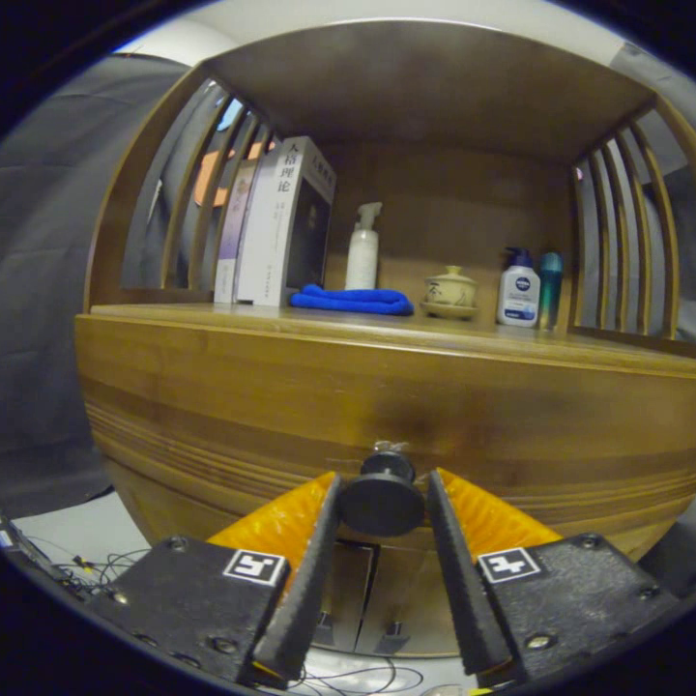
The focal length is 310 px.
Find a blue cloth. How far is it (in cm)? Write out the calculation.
Position in the image: (345, 301)
Endpoints: (294, 294), (411, 303)
Size in pixels = sqrt((411 - 294)^2 + (303 - 294)^2) = 117 px
True size ≈ 13.9 cm
Distance = focal length * true size / size in pixels = 310 * 13.9 / 117 = 36.8 cm
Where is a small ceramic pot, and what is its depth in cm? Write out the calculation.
Position in the image: (449, 288)
Endpoints: (427, 283), (476, 287)
Size in pixels = sqrt((476 - 427)^2 + (287 - 283)^2) = 49 px
True size ≈ 6.8 cm
Distance = focal length * true size / size in pixels = 310 * 6.8 / 49 = 43.0 cm
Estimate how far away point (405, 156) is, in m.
0.443
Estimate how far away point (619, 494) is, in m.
0.135
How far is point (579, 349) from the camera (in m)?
0.135
